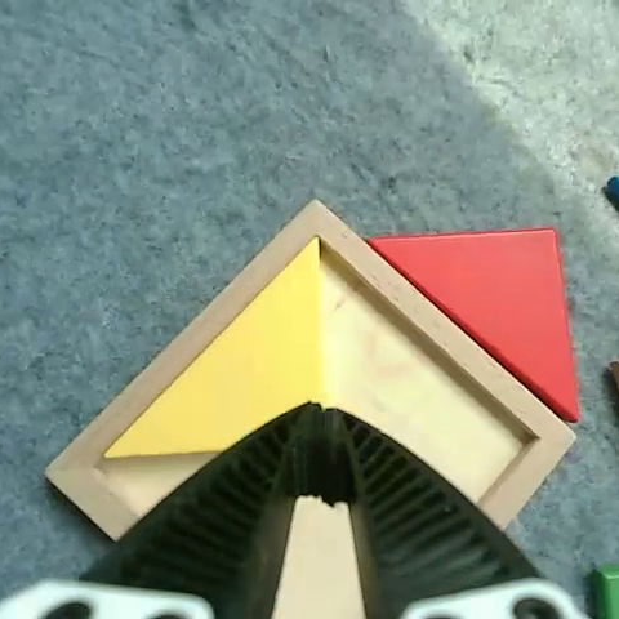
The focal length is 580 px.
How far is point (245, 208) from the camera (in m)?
0.206
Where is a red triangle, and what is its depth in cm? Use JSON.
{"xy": [502, 297], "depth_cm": 20.3}
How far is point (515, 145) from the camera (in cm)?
22.1
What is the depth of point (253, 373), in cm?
18.9
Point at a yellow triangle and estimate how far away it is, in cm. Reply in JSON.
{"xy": [237, 379], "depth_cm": 18.8}
